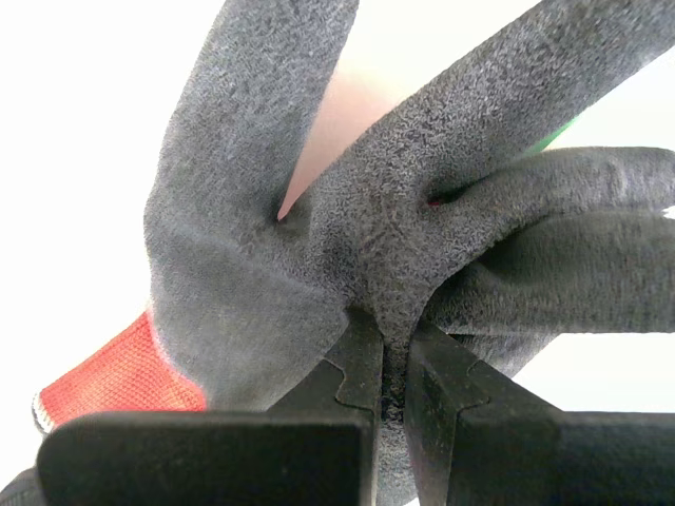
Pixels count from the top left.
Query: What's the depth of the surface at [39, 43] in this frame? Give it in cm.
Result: 12.2 centimetres.
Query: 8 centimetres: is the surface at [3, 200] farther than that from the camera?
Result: Yes.
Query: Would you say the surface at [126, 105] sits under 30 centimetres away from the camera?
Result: Yes.
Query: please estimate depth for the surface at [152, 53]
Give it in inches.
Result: 4.8 inches.
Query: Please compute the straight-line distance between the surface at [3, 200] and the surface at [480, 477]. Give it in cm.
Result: 17.0 centimetres.
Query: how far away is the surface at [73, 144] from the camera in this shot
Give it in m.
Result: 0.134 metres.
